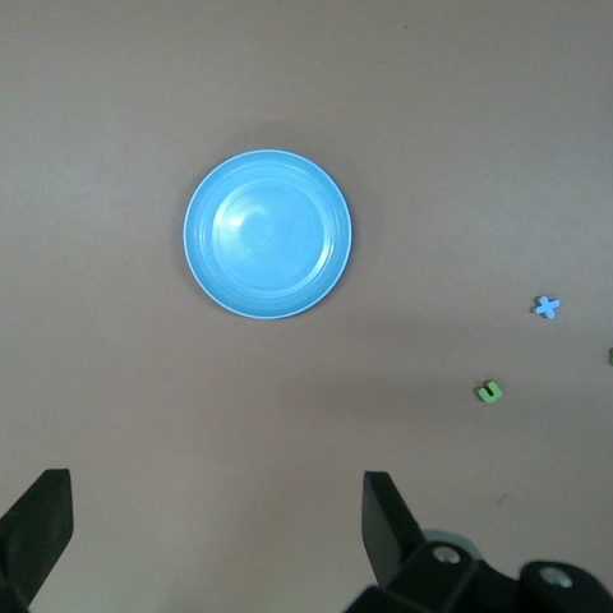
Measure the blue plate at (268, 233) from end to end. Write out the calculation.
Actual span ~ 20.3 cm
Edge pixels: (183, 234), (353, 234)
Span in pixels = 353 - 183 = 170 px
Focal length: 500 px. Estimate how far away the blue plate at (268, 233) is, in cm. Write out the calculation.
Depth = focal length * actual span / span in pixels = 500 * 20.3 / 170 = 59.7 cm
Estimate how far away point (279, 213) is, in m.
0.604
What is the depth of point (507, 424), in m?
0.632
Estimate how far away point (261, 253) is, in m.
0.611
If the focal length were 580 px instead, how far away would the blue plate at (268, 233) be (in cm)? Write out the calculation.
Depth = focal length * actual span / span in pixels = 580 * 20.3 / 170 = 69.3 cm
